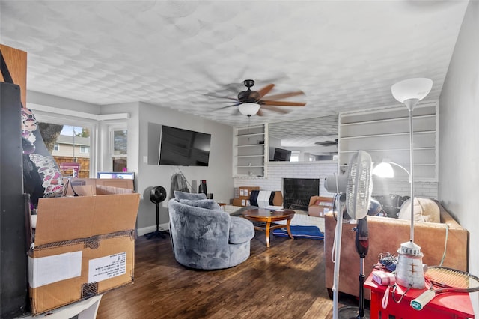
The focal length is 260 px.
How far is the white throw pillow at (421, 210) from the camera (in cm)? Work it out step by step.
Edges: (400, 208), (440, 213)
Real size ≈ 36.4 cm
Size in pixels = √((440 − 400)² + (213 − 208)²) = 40 px
Distance = focal length × real size ÷ size in pixels = 260 × 36.4 ÷ 40 = 236.6 cm
